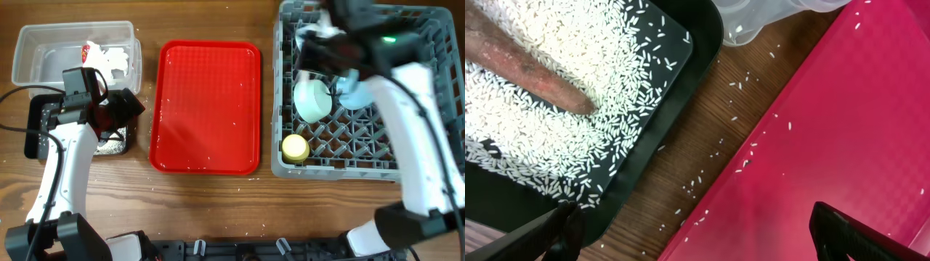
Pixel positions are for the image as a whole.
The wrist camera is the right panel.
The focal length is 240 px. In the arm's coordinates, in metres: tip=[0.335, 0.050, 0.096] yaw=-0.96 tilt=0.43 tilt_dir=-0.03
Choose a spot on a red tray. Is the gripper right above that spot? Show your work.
Red tray: at (828, 145)
Where the gripper would land: (662, 156)
Gap right in the image ≈ 0.170 m
Gap up in the image ≈ 0.004 m
Image right, in the arm's axes = (cos(yaw), sin(yaw)) = (cos(-0.96), sin(-0.96)) = (0.574, -0.819)
Image up, in the arm's axes = (-sin(yaw), cos(yaw)) = (0.819, 0.574)
Move = gap right × image right + gap up × image up = 0.170 × (0.574, -0.819) + 0.004 × (0.819, 0.574) = (0.101, -0.137) m
Goal = tip + move = (0.335, 0.050) + (0.101, -0.137) = (0.436, -0.087) m
Length of the move = √(0.101² + (-0.137)²) = 0.170 m
Lined up (within 0.02 m)? 0.170 ≥ 0.02, so no
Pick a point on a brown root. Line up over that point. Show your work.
Brown root: at (523, 69)
Where the gripper would land: (662, 156)
Gap right in the image ≈ -0.088 m
Gap up in the image ≈ 0.064 m
Image right, in the arm's axes = (cos(yaw), sin(yaw)) = (cos(-0.96), sin(-0.96)) = (0.574, -0.819)
Image up, in the arm's axes = (-sin(yaw), cos(yaw)) = (0.819, 0.574)
Move = gap right × image right + gap up × image up = -0.088 × (0.574, -0.819) + 0.064 × (0.819, 0.574) = (0.002, 0.109) m
Goal = tip + move = (0.335, 0.050) + (0.002, 0.109) = (0.337, 0.159) m
Length of the move = √(0.002² + 0.109²) = 0.109 m
Lined up to begin with (within 0.02 m)? 0.109 ≥ 0.02, so no
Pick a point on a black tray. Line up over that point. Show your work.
Black tray: at (683, 87)
Where the gripper would land: (662, 156)
Gap right in the image ≈ 0.013 m
Gap up in the image ≈ 0.057 m
Image right, in the arm's axes = (cos(yaw), sin(yaw)) = (cos(-0.96), sin(-0.96)) = (0.574, -0.819)
Image up, in the arm's axes = (-sin(yaw), cos(yaw)) = (0.819, 0.574)
Move = gap right × image right + gap up × image up = 0.013 × (0.574, -0.819) + 0.057 × (0.819, 0.574) = (0.054, 0.022) m
Goal = tip + move = (0.335, 0.050) + (0.054, 0.022) = (0.389, 0.072) m
Length of the move = √(0.054² + 0.022²) = 0.058 m
Lined up to begin with (within 0.02 m)? 0.058 ≥ 0.02, so no
